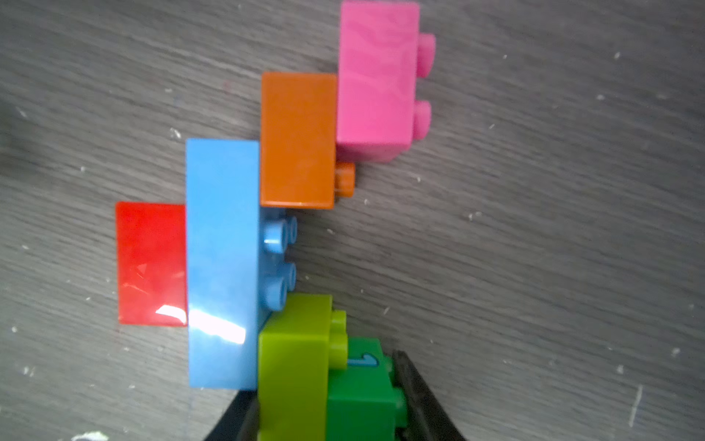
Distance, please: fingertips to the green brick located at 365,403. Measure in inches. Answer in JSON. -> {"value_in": 1.3}
